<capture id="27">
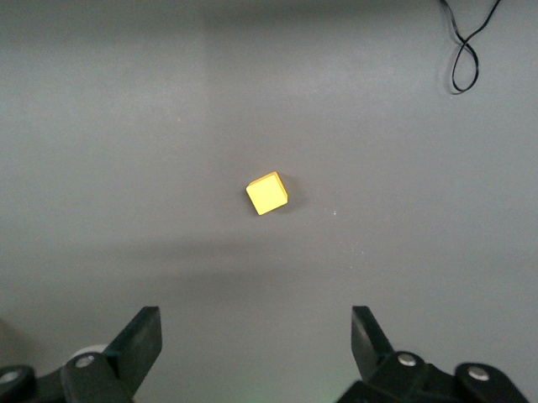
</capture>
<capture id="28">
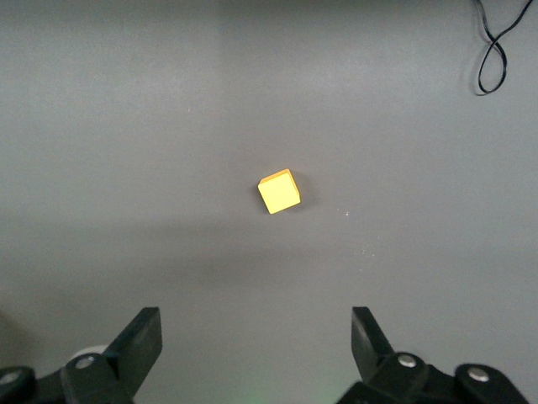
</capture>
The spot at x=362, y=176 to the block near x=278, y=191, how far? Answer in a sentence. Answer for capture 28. The distance is about 0.144 metres.
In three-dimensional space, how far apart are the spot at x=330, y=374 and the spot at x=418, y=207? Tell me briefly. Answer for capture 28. Close to 0.359 metres.
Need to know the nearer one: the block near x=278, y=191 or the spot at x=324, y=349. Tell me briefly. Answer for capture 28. Closer: the block near x=278, y=191
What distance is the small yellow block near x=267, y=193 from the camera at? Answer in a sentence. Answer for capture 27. That's 0.515 metres.
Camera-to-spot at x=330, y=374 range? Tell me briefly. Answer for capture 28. Roughly 0.625 metres from the viewpoint.
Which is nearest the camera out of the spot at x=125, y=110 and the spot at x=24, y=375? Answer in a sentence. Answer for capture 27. The spot at x=24, y=375 sits closer.
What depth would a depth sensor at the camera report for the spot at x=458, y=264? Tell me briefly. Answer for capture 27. About 0.570 metres.
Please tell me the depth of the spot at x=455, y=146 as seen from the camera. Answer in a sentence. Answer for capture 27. I'd estimate 0.528 metres.
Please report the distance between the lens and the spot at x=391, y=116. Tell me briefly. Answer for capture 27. 0.524 metres or so.
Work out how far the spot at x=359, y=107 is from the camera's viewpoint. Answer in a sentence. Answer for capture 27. I'd say 0.525 metres.
